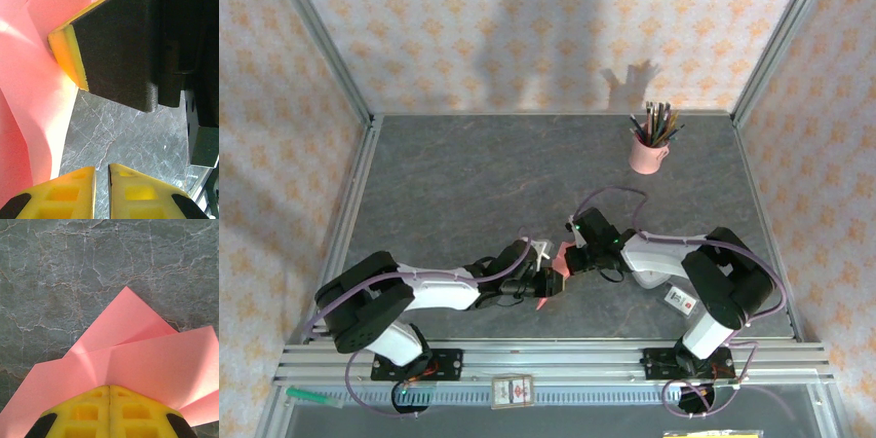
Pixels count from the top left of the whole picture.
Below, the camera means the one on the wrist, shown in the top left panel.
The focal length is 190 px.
need the TCP aimed at the paper at (30, 94), camera frame up or down?
Up.
Along the gripper's axis, how far is the paper at (30, 94) ahead of the jaws?
Roughly 0.027 metres.
What lateral offset do the fingertips have to make up to be aligned with the paper at (30, 94)?
Left by 0.040 metres.
